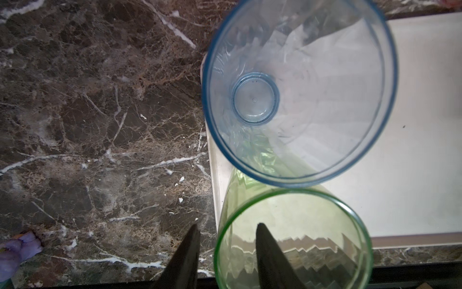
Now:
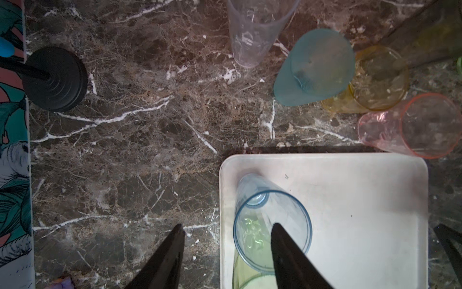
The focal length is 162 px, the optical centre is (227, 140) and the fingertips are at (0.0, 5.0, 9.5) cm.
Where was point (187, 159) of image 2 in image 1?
[152, 61]
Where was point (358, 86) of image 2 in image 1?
out of view
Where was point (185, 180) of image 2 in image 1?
[154, 96]
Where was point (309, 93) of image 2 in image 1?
out of view
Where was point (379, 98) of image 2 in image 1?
out of view
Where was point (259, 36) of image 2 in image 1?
out of view
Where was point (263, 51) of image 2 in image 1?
out of view
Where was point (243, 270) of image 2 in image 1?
[238, 193]
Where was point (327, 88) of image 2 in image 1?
out of view
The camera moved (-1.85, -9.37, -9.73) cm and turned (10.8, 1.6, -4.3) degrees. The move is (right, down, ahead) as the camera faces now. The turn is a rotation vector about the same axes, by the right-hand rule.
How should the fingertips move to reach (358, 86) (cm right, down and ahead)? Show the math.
Match in image 1: out of view, so can't triangulate
Depth ≈ 22.3 cm
Right of the camera ≈ 18.1 cm
Down from the camera ≈ -6.9 cm
From the fingertips = (right, down, depth) - fingertips = (18.1, -6.9, 22.3) - (0.0, 5.0, 9.5) = (18.1, -11.9, 12.8) cm
Is that point where the fingertips would close? no
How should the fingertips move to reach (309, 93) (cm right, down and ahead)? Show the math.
Match in image 1: out of view, so can't triangulate
Depth ≈ 19.7 cm
Right of the camera ≈ 10.0 cm
Down from the camera ≈ -5.3 cm
From the fingertips = (right, down, depth) - fingertips = (10.0, -5.3, 19.7) - (0.0, 5.0, 9.5) = (10.0, -10.3, 10.2) cm
Is that point where the fingertips would close? no
